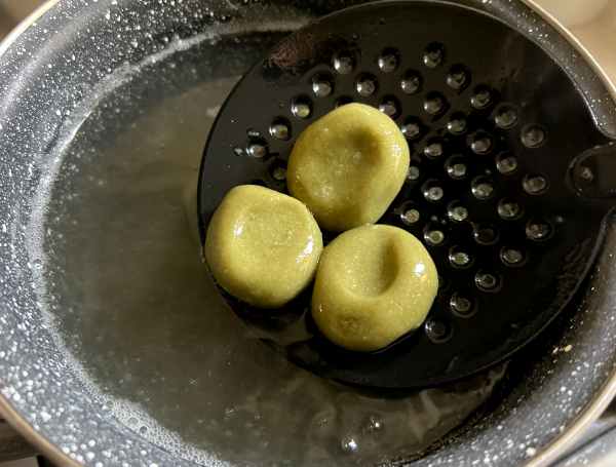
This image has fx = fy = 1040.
Question: What depth does the camera see the green dough @ x=348, y=166 at (centimeters)? A rough figure will do. Don't use digits.
Answer: Thirty centimetres

Question: Range to the spot at pixel x=545, y=360 (centimeters)? A rough figure will do. Don't use digits.
Answer: Twenty-nine centimetres

Question: Depth of the spot at pixel x=513, y=324 from the viewer (centimeters)? A rough figure will do. Don't use digits.
Answer: Twenty-nine centimetres

Question: Estimate depth: the spot at pixel x=496, y=265. Measure in centimeters. A rough figure will do. Don't use digits.
Answer: Thirty centimetres

Question: So how far is the green dough @ x=348, y=166 from the spot at pixel x=496, y=265 (centimeters)? A rough figure will do. Don't use digits.
Answer: Five centimetres

Question: dist the spot at pixel x=299, y=256 to the spot at pixel x=513, y=324 (centimeters)? A rough figure will do. Don't use digits.
Answer: Six centimetres

Question: I'd like the distance from the camera to the spot at pixel x=299, y=256. Measure in centimeters. A rough figure will do. Don't use digits.
Answer: Twenty-nine centimetres

